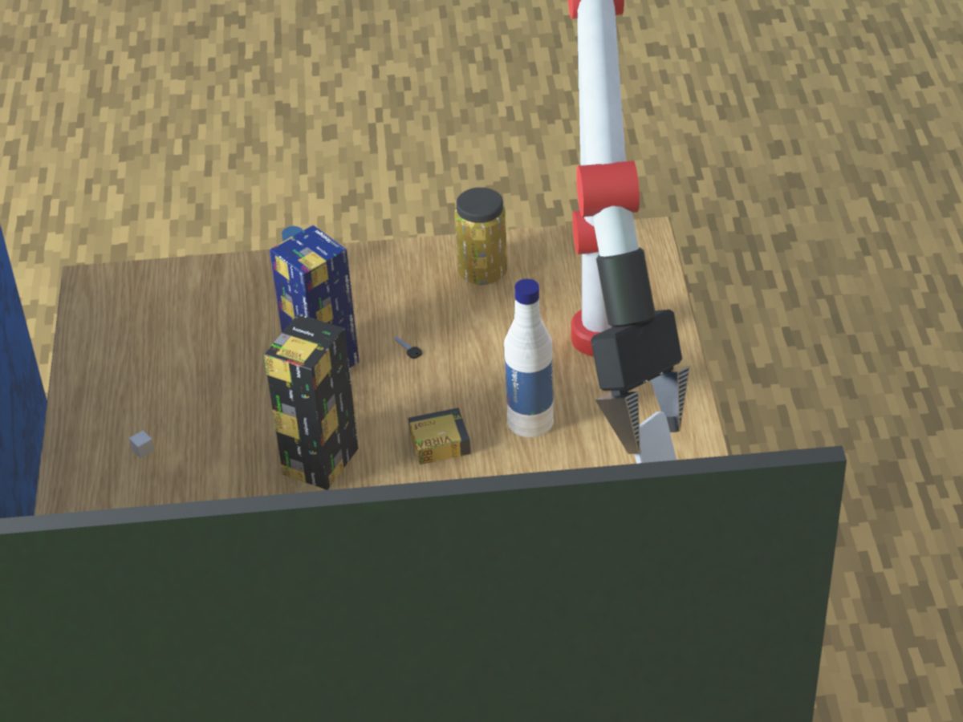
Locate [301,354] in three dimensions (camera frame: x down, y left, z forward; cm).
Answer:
(-0.8, 21.6, 231.4)

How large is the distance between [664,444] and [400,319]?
24.36 inches

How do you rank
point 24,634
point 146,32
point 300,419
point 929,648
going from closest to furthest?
1. point 24,634
2. point 300,419
3. point 929,648
4. point 146,32

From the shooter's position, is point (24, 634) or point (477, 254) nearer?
point (24, 634)

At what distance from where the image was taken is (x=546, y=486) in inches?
71.65

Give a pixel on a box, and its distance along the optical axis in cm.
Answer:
(312, 400), 233.1 cm

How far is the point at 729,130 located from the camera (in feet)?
14.12

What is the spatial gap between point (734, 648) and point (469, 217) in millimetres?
844

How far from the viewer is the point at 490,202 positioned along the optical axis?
264.7 cm

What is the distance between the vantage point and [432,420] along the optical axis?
2482 millimetres

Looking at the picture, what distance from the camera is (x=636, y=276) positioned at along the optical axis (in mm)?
2095

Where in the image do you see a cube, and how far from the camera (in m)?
[141,444], 2.478 m

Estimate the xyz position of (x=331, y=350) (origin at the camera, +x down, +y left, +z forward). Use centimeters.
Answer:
(-1.2, 18.0, 233.0)

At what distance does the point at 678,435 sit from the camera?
2.48 meters

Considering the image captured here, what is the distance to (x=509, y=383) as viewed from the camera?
2.45 meters

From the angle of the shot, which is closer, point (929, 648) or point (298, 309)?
point (298, 309)

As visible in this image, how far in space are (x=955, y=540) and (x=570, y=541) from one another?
5.591ft

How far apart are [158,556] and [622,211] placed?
62.7 cm

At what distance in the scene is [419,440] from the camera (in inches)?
96.75
